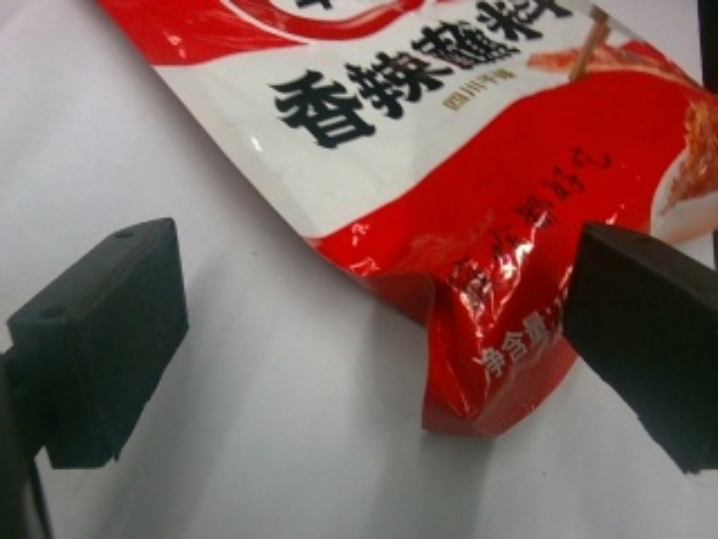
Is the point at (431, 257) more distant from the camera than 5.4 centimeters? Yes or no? yes
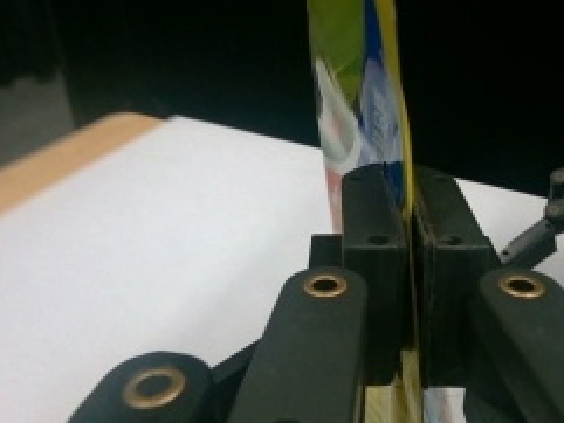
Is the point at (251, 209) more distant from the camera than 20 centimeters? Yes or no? yes
